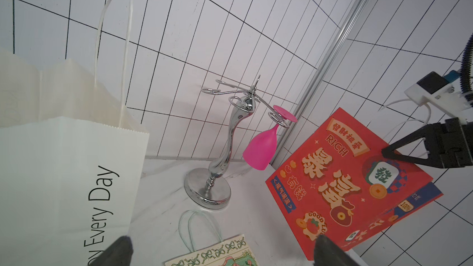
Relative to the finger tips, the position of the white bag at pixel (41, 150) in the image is higher.
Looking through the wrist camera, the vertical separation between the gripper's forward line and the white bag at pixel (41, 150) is 2 cm up.
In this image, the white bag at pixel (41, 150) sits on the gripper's left.
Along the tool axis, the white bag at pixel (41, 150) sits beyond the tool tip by 5 cm.
